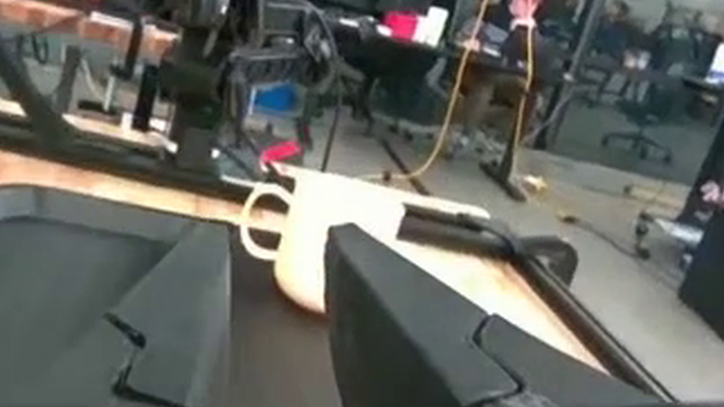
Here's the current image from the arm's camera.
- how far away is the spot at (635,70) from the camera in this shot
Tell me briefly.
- The camera is separated from the spot at (635,70) by 4617 mm.
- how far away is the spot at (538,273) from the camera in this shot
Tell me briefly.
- The camera is separated from the spot at (538,273) by 789 mm.
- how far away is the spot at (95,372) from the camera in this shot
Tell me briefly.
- The camera is separated from the spot at (95,372) by 62 mm.
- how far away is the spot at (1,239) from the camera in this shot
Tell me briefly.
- The camera is separated from the spot at (1,239) by 523 mm.
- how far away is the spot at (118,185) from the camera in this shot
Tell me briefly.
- The camera is separated from the spot at (118,185) by 702 mm.
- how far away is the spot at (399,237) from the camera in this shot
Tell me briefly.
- The camera is separated from the spot at (399,237) by 805 mm.
